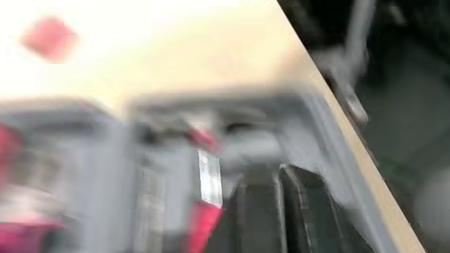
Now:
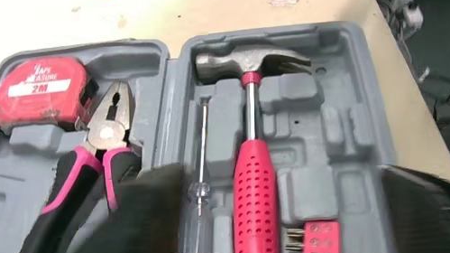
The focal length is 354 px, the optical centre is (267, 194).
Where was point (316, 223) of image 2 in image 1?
out of view
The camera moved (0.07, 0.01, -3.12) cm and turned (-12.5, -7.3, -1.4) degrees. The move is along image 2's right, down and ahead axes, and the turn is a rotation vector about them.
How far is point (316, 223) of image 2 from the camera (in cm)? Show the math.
Same point in image 1: out of view, so can't triangulate
Depth ≈ 16.2 cm
